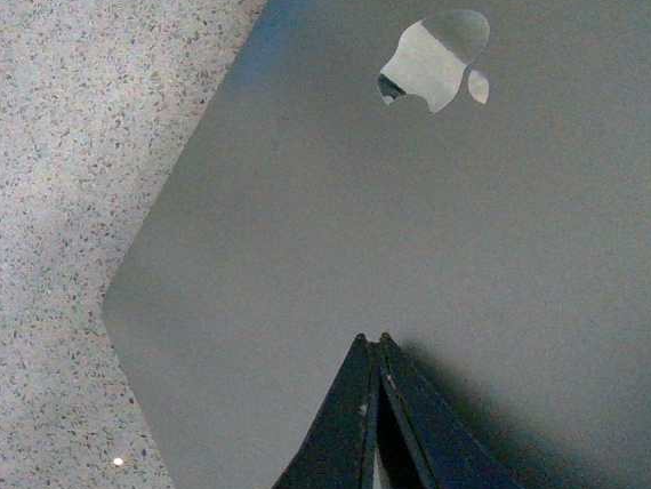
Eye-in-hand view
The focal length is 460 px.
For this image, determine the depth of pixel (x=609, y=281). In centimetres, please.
7.6 centimetres
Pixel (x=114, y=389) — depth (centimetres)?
21.5 centimetres
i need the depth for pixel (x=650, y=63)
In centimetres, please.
7.7 centimetres
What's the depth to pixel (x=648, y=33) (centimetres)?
7.8 centimetres
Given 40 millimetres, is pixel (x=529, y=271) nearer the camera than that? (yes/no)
No
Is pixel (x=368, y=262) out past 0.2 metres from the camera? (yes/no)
No
